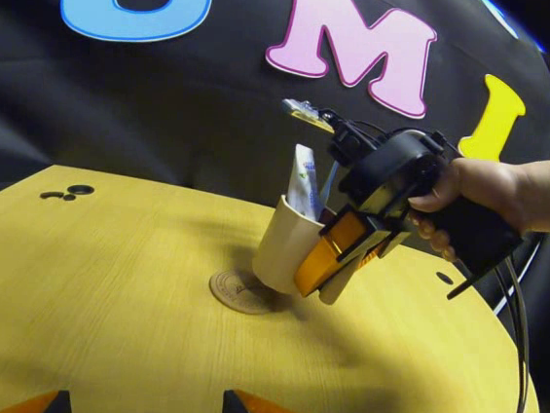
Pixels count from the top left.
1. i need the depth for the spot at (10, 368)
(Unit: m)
Roughly 0.143 meters.
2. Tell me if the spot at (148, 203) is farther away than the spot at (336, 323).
Yes.
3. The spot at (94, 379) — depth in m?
Roughly 0.177 meters.
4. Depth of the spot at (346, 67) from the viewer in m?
Roughly 0.559 meters.
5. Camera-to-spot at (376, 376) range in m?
Roughly 0.299 meters.
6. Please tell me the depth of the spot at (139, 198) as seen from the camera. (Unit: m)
Roughly 0.534 meters.
